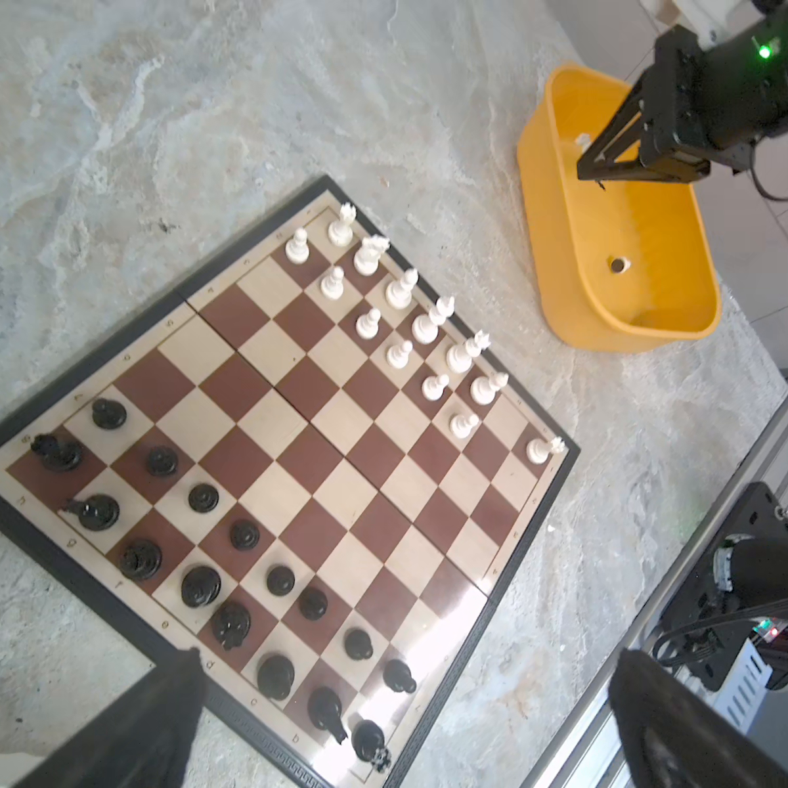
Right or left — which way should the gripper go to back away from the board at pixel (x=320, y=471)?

Right.

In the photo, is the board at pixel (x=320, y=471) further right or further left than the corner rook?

Left.

